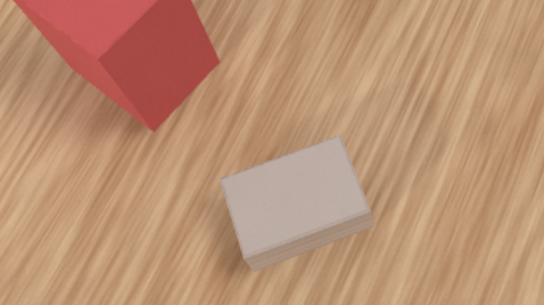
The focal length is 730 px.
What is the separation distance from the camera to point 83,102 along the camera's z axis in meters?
0.29

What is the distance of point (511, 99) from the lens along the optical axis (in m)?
0.26

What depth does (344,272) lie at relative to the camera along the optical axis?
246 mm

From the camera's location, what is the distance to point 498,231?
0.795 ft

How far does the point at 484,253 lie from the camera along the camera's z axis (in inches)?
9.47

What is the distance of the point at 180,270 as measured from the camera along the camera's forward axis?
25.6 centimetres

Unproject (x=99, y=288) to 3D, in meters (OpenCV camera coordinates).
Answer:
(-0.058, 0.046, 0.259)

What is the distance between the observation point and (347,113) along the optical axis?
26.9 centimetres

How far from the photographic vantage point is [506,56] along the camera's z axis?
26.7 cm

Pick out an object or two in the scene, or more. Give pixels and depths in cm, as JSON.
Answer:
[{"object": "block", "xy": [296, 204], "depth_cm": 23.8}]
